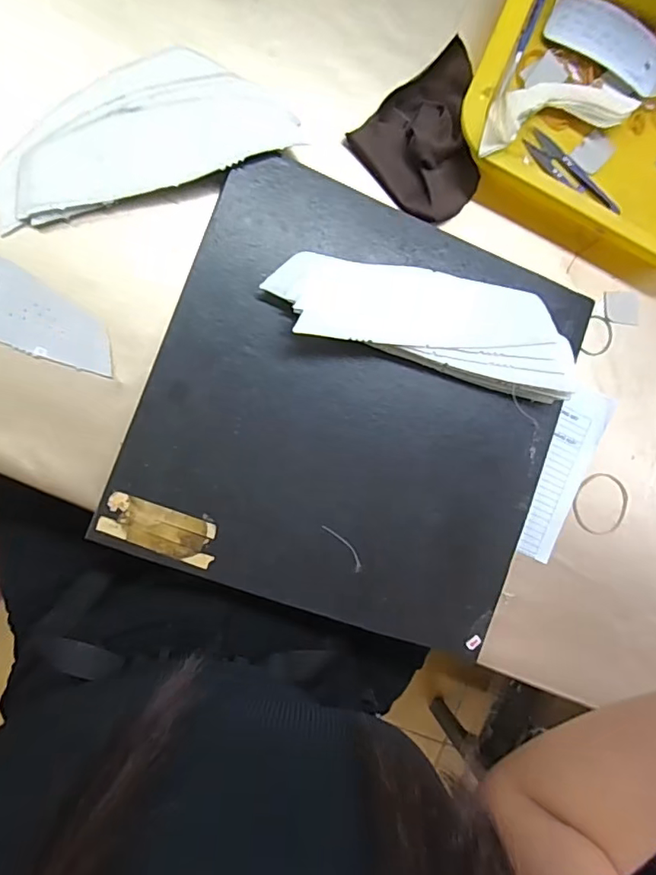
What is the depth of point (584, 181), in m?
0.434
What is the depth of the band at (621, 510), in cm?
45.4
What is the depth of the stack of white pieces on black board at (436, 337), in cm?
38.4
